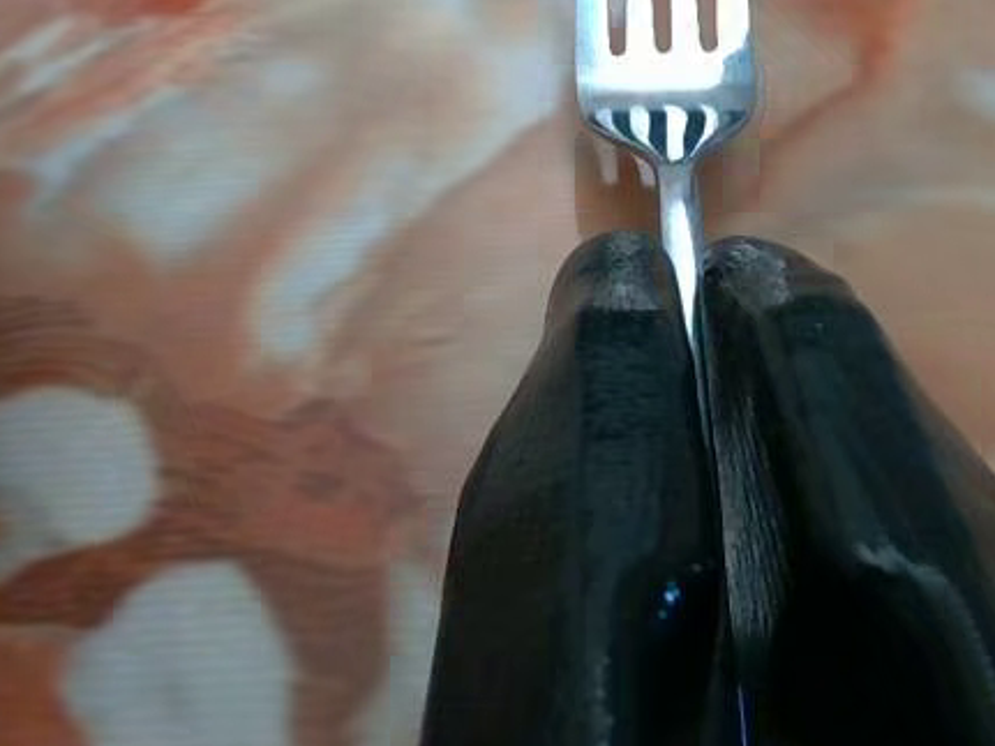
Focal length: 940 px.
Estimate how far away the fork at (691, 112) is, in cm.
13.3
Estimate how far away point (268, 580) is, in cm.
9.6
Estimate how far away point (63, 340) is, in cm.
11.6
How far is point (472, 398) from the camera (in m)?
0.106
